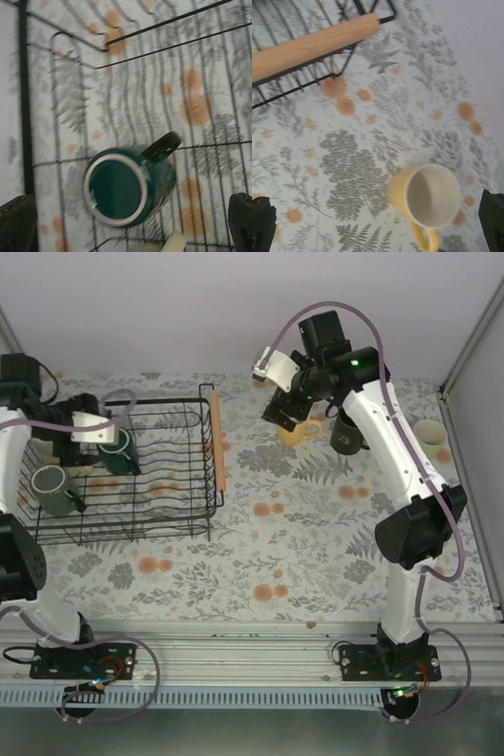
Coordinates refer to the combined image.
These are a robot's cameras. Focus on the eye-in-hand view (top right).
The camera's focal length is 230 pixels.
Q1. Tell the distance of the fingers tips to the yellow mug at column 427, row 196. Give it in centimeters. Digits only.
A1. 25.9

